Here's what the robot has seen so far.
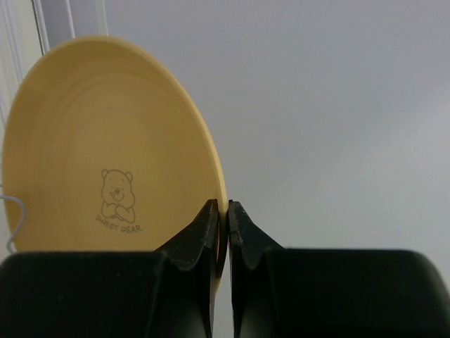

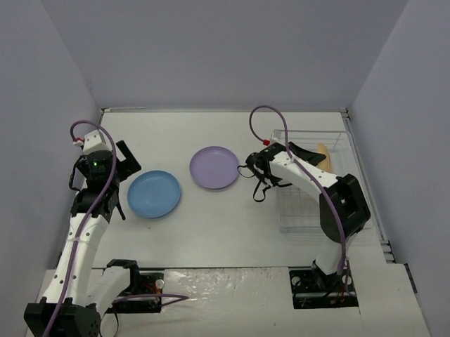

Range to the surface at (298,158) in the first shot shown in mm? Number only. 445
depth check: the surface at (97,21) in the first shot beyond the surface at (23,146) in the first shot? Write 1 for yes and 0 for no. 1
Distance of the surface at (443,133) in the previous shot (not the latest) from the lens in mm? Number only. 422
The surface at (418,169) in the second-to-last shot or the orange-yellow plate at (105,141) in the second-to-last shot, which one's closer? orange-yellow plate at (105,141) in the second-to-last shot
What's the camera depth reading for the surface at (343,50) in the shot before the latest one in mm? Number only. 402
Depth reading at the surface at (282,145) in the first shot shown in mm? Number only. 441
